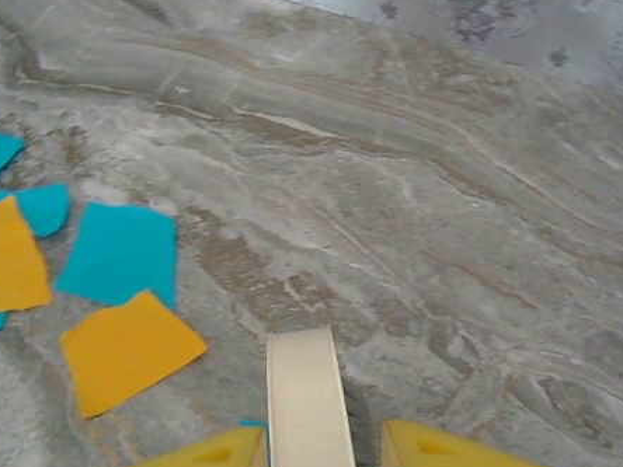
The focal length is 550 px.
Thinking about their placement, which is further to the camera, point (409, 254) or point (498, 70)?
point (498, 70)

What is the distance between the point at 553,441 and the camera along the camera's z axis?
9.54 inches

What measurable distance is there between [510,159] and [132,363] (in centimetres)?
23.9

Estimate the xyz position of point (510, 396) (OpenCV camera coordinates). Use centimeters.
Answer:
(9.2, 7.6, 25.2)

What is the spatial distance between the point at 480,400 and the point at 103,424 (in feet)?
0.555

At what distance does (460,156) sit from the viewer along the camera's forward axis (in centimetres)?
32.6

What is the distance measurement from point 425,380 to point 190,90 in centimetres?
22.2

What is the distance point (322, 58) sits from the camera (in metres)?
0.364

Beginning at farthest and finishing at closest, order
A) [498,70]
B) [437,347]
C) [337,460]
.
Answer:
1. [498,70]
2. [437,347]
3. [337,460]

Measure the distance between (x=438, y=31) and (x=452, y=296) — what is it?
0.195m

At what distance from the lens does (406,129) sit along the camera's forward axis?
1.097ft

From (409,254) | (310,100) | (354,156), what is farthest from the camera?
(310,100)

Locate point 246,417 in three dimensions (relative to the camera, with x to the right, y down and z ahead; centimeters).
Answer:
(-2.9, 8.1, 24.1)

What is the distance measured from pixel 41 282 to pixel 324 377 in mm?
174

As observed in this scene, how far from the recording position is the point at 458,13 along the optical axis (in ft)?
1.171

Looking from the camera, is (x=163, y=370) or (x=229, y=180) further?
(x=229, y=180)

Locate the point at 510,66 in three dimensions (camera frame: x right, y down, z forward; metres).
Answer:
(0.135, -0.113, 0.370)

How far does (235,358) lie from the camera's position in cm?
25.5

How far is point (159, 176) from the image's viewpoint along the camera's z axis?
0.307 meters

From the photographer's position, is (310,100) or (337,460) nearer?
(337,460)

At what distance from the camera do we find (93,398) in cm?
24.1

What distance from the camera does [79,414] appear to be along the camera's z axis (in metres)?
0.238

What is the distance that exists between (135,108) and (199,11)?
97 millimetres
